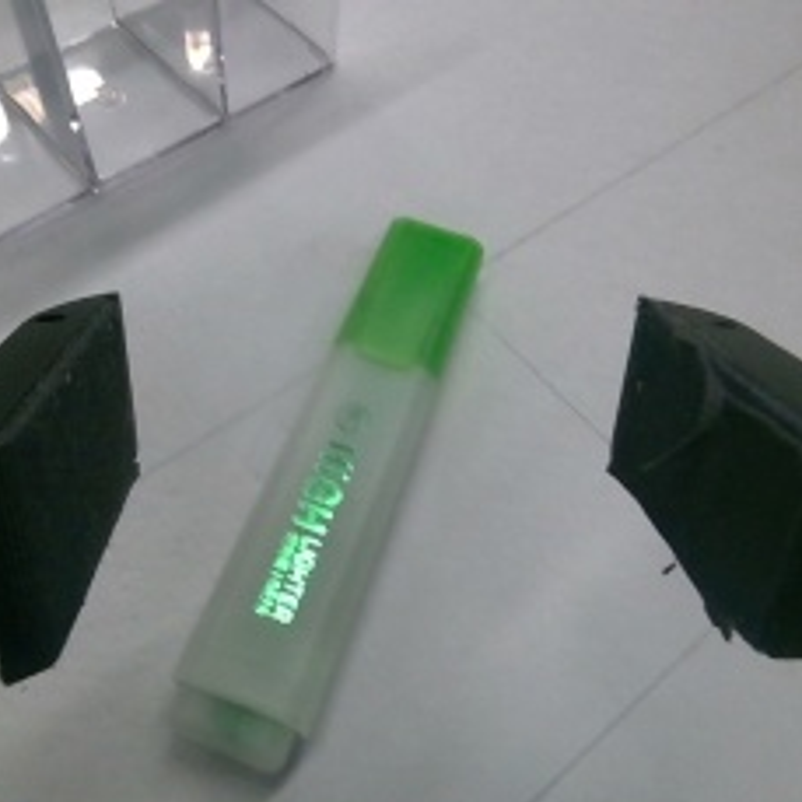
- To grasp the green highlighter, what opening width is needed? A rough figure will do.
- About 25 millimeters.
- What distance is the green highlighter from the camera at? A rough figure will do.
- About 143 millimeters.
